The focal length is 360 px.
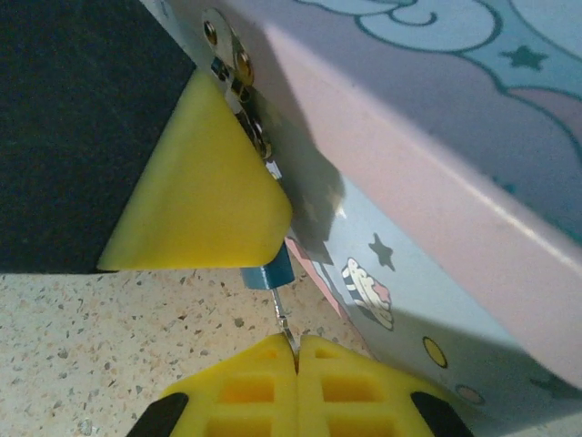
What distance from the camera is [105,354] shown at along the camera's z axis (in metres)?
0.13

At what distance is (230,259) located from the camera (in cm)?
7.0

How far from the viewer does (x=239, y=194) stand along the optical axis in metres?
0.07

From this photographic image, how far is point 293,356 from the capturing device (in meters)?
0.08

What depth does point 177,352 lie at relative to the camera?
13.0 cm

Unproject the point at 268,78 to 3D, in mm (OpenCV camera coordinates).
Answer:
(-4, -25, 61)

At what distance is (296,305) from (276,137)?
7.4 cm

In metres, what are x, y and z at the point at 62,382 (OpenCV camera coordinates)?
(-0.086, 0.060, 0.131)

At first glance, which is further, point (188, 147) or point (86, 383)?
point (86, 383)

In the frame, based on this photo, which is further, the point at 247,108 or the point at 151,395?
the point at 151,395

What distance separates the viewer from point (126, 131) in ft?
0.17

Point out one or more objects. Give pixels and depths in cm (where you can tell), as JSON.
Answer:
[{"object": "key", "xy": [283, 320]}, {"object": "blue padlock", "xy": [266, 273], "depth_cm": 8.2}]

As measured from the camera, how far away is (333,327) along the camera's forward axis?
0.13 meters

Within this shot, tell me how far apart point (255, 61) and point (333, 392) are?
6.6 cm

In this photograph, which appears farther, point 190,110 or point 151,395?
point 151,395

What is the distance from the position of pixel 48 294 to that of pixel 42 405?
0.04 m

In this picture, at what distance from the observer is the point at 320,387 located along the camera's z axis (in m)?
0.07

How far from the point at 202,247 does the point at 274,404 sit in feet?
0.10
